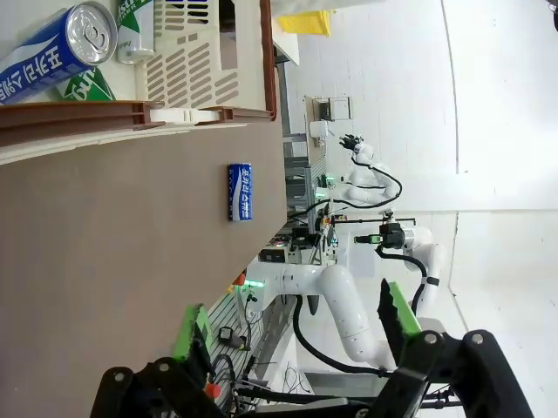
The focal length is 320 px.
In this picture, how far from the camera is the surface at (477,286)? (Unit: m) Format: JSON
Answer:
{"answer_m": 3.897}
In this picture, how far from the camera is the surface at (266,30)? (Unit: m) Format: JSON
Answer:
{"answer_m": 0.339}
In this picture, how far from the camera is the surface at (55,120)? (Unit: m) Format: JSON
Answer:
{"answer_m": 0.095}
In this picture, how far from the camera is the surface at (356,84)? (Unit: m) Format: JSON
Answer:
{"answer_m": 3.584}
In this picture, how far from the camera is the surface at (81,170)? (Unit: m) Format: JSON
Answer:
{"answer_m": 0.318}
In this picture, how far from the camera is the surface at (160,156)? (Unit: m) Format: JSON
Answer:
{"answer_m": 0.470}
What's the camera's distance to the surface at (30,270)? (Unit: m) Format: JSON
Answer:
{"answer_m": 0.247}
